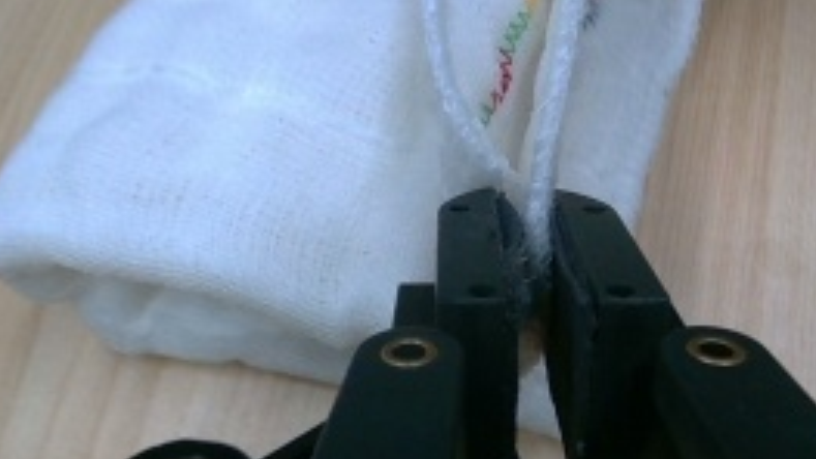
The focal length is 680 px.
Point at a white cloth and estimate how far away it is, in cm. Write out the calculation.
Location: (376, 54)
Opposite edges: (26, 138), (659, 138)
Apparent size = 659 − 26 = 633 px
Physical size ≈ 13.5 cm
Depth = focal length × physical size / apparent size = 680 × 13.5 / 633 = 14.5 cm
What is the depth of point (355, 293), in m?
0.11
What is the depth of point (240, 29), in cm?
14.0
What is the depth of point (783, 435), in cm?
6.1
